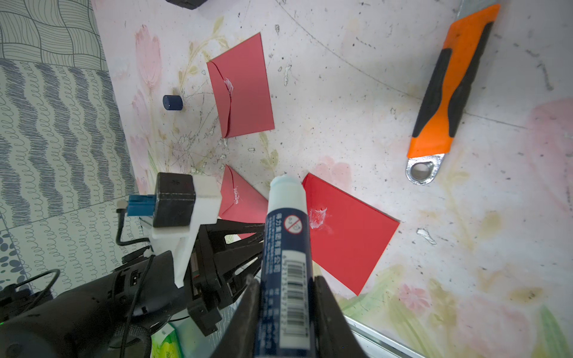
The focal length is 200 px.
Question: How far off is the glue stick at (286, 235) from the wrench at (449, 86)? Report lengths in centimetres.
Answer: Around 15.7 centimetres, point to point.

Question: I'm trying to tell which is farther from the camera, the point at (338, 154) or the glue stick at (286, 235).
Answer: The point at (338, 154), by depth.

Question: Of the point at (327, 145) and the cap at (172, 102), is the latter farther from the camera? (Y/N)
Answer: Y

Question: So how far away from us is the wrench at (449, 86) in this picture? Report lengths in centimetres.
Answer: Roughly 14.7 centimetres.

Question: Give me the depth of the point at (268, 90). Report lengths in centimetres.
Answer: Close to 25.7 centimetres.

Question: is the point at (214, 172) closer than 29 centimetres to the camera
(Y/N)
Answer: N

